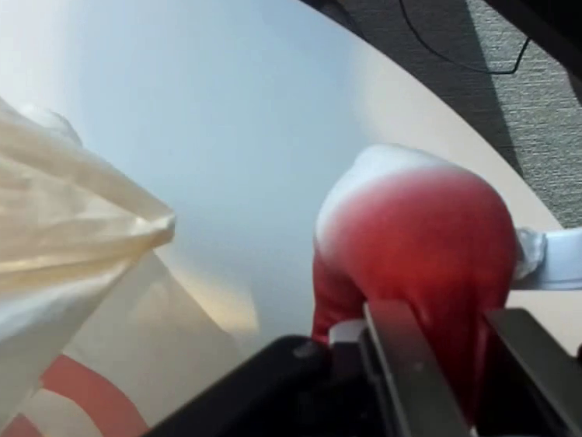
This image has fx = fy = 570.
The real-world distance between point (555, 304) and point (233, 281) is approximately 19.8 centimeters.
The distance between the lens and point (106, 52) is 32.6 centimeters.
Comparing point (468, 319) with point (555, 304), the object at greater depth is point (555, 304).
Point (123, 56) sits 32.7 centimeters from the camera.
Along the camera's viewing axis, point (512, 360) is 10.6 centimeters out.
The depth of point (215, 148) is 32.8 centimeters.
From the viewpoint of this photo, point (233, 281) is 31.5 centimeters away.
A straight line from point (215, 148) to point (468, 319) would be 22.3 centimeters long.
